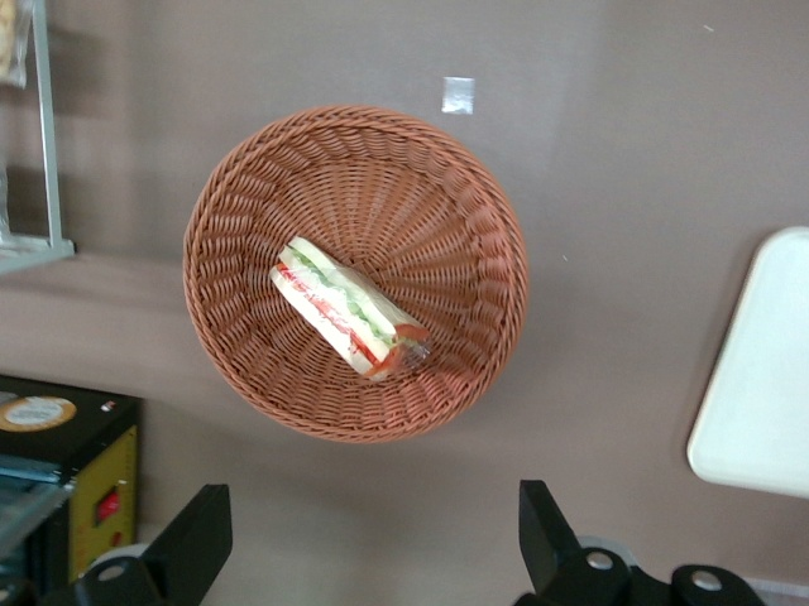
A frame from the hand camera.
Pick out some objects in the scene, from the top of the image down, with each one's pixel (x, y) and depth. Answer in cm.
- brown wicker basket: [389, 195]; 43.7 cm
- white metal rack: [18, 251]; 43.0 cm
- wrapped sandwich: [377, 337]; 36.0 cm
- white tray: [751, 429]; 50.2 cm
- black and yellow machine: [68, 455]; 39.9 cm

